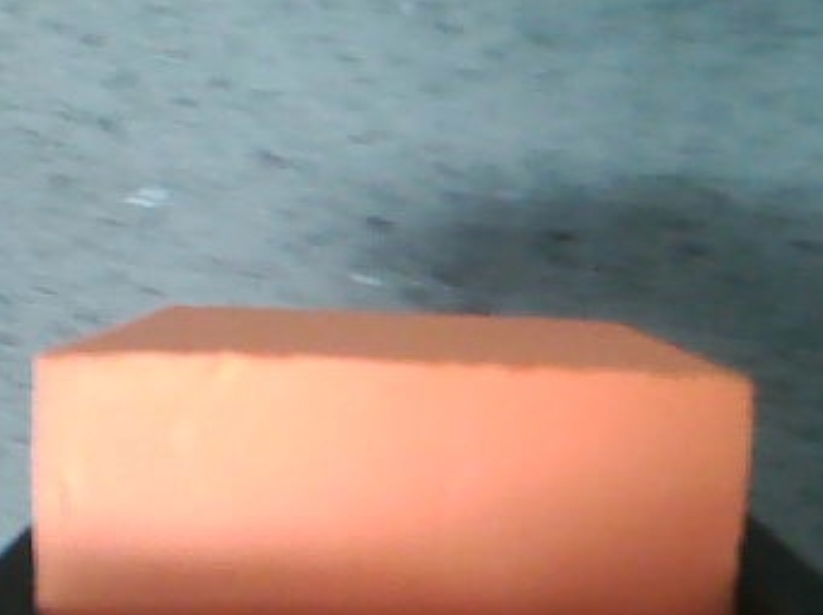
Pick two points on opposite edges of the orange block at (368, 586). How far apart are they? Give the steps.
Actual size ≈ 5.5 cm
Endpoints: (37, 586), (732, 586)
Apparent size = 732 - 37 = 695 px
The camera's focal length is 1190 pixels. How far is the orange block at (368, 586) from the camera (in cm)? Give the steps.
Depth = focal length × actual size / apparent size = 1190 × 5.5 / 695 = 9.4 cm
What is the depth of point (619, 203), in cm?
21.4
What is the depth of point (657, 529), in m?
0.098
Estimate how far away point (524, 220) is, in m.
0.215
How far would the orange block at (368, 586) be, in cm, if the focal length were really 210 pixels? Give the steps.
Depth = focal length × actual size / apparent size = 210 × 5.5 / 695 = 1.7 cm
